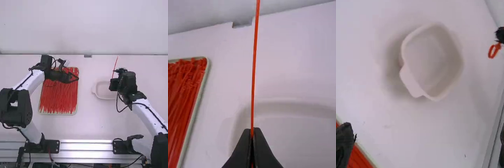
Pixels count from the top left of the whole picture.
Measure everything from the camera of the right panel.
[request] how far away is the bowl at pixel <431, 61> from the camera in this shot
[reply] Approximately 0.382m.
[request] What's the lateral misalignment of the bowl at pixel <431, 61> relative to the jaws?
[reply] Right: 0.011m.
